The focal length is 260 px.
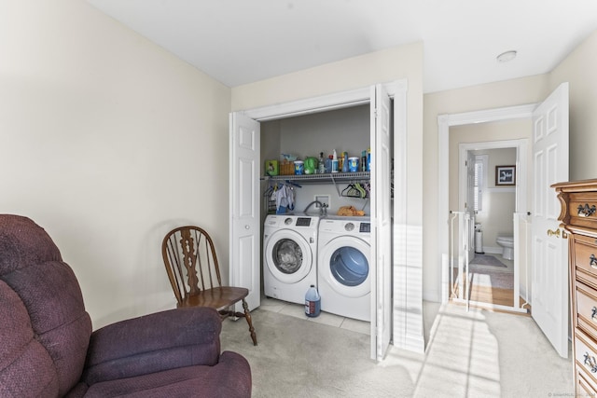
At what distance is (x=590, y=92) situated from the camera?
1905 millimetres

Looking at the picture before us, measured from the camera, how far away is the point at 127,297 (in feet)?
6.04

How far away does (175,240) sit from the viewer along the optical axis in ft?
7.09

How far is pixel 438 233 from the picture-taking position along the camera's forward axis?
114 inches

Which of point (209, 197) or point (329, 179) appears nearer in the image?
point (209, 197)

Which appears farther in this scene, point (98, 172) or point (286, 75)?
point (286, 75)

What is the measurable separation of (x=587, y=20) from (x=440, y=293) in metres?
2.54

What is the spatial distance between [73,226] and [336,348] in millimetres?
1965

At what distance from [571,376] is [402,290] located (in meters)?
1.07

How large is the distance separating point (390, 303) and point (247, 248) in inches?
55.0

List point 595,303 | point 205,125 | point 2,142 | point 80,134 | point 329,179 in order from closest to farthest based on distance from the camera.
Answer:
1. point 595,303
2. point 2,142
3. point 80,134
4. point 205,125
5. point 329,179

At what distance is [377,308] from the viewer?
184 centimetres

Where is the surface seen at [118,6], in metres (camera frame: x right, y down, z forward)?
(-1.13, -1.21, 1.64)

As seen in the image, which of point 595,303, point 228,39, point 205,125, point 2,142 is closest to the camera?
point 595,303

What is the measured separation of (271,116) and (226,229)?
1250mm

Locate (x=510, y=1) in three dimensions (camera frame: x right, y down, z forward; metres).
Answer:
(1.29, -1.20, 1.58)

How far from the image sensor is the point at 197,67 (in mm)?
2377

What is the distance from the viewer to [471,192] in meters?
4.30

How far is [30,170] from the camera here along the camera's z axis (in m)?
1.38

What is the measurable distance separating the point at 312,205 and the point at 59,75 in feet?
8.50

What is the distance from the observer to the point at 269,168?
10.5 ft

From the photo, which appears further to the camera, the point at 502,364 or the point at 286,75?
the point at 286,75

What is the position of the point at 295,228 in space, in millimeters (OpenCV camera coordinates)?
(-34, 311, 2709)
